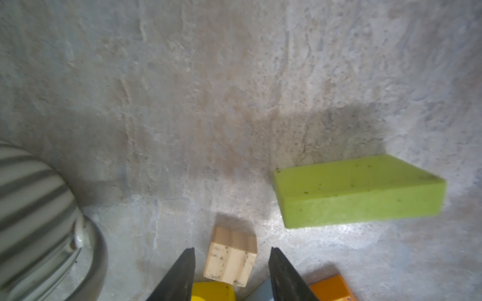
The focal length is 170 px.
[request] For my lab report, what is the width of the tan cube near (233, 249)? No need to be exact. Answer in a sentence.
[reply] The real width of the tan cube near (233, 249) is roughly 29 mm.
